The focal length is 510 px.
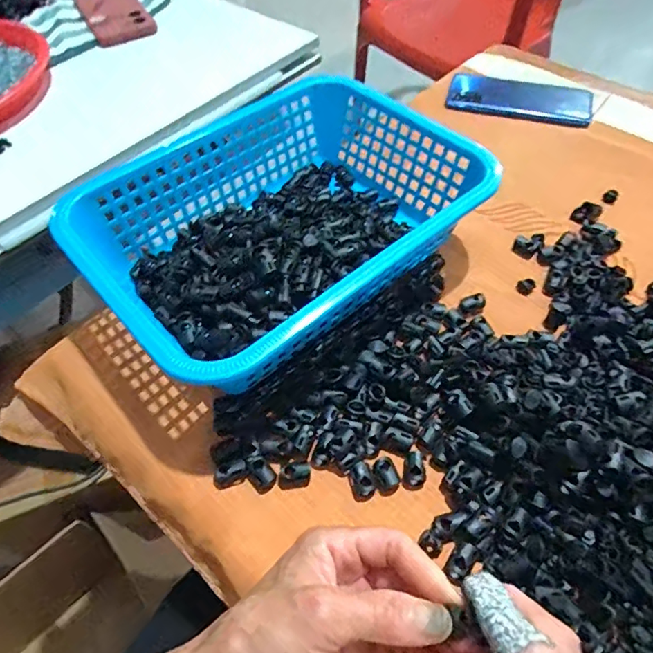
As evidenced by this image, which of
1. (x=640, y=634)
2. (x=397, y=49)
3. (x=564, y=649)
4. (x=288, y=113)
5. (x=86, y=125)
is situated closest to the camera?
(x=564, y=649)

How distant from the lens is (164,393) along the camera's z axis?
372 millimetres

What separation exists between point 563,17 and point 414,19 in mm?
1521

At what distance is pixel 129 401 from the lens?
36.6 cm

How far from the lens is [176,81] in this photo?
2.904 feet

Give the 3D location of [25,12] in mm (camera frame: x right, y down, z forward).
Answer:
(-431, -450, 724)

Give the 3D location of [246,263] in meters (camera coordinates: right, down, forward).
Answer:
(-0.058, -0.046, 0.368)

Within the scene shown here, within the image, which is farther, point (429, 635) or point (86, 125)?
point (86, 125)

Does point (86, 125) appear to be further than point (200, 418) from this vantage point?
Yes

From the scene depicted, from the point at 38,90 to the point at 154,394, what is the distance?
0.43 m

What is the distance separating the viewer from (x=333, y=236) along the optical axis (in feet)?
1.40

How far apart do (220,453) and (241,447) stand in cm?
1.4

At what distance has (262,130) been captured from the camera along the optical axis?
1.528 ft

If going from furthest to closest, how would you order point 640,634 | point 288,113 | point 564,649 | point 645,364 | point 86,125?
point 86,125
point 288,113
point 645,364
point 640,634
point 564,649

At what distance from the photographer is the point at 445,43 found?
125.6 centimetres

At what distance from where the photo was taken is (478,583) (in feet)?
0.76

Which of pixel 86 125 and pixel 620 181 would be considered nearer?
pixel 620 181

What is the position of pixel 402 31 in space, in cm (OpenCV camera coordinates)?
(18.1, -70.5, 120.9)

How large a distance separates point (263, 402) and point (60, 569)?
0.59 m

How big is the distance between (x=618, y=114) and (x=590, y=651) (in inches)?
21.60

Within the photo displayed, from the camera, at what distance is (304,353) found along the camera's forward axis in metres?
0.38

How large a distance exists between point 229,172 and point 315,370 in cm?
21.4

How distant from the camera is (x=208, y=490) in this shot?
1.080 ft
